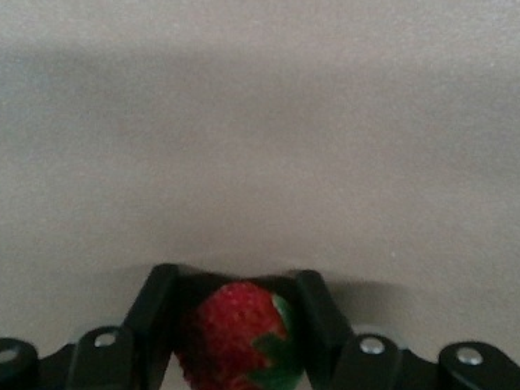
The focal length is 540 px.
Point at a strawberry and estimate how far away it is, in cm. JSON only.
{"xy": [230, 346], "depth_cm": 13.5}
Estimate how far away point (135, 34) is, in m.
0.142
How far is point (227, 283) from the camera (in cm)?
15.2
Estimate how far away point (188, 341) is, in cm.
14.0
